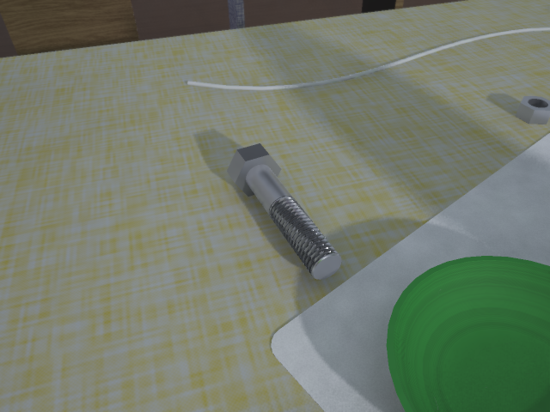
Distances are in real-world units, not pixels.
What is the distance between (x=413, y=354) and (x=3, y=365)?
204 millimetres

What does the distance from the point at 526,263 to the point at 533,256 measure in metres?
0.048

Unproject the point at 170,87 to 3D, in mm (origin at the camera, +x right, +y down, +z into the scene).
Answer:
(-107, -122, 453)

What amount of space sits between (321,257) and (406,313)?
0.175 ft

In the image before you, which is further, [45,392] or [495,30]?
[495,30]

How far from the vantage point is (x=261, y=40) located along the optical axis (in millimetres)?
543

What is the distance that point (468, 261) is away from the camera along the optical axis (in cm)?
23.2

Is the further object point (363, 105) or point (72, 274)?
point (363, 105)

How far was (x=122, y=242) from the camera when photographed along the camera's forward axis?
0.287 metres

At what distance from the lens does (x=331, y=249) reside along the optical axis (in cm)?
24.6

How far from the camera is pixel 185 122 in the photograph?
40.0 cm

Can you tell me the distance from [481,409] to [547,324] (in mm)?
62

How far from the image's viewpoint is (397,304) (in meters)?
0.213

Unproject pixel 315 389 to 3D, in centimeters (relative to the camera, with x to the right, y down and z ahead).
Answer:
(1.9, 8.7, 21.0)

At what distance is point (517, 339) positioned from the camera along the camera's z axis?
0.733ft

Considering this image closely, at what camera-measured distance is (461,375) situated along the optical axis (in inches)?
8.25

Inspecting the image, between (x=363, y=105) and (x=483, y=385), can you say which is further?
(x=363, y=105)

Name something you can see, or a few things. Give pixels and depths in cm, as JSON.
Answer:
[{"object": "nut", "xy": [534, 110], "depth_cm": 37.8}]
